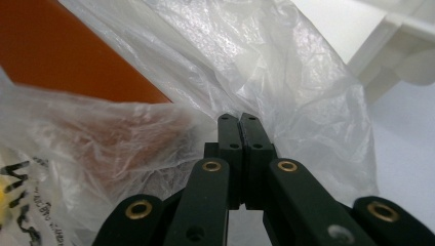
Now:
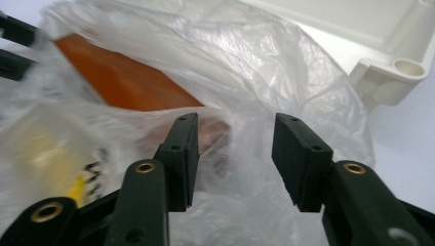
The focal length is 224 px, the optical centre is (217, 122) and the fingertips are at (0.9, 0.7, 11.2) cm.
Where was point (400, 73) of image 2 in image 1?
out of view
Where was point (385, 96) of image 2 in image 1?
[414, 72]
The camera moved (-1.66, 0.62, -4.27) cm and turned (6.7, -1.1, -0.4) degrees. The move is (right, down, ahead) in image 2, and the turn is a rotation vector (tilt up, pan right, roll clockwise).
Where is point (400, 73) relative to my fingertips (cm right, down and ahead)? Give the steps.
Match in image 1: out of view, so can't triangulate
Depth ≈ 13.1 cm
Right of the camera ≈ 10.9 cm
Down from the camera ≈ -2.9 cm
Offset = (right, down, depth) − fingertips = (10.9, -2.9, 13.1) − (0.9, 0.7, 11.2) = (10.0, -3.6, 1.9) cm
Between the fingers? no
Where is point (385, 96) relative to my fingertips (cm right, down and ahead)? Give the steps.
Match in image 1: (414, 72)
Lens distortion: small
Without the rotation = (414, 72) rotated by (-6.7, 1.1, 0.4) degrees = (418, 100)
Shift in x = 418 − 385 = 33 px
Pixels from centre = 418 − 217 = 201 px
Depth = (focal length × move right − pixels from centre × move ahead) / shift = (224 × (-1.66) − 201 × (-4.27)) / 33 = (-371.84 − (-858.27)) / 33 = 486.43 / 33 = 14.7 cm
Right of the camera ≈ 11.2 cm
Down from the camera ≈ -1.7 cm
Offset = (right, down, depth) − fingertips = (11.2, -1.7, 14.7) − (0.9, 0.7, 11.2) = (10.3, -2.4, 3.5) cm
Between the fingers? no
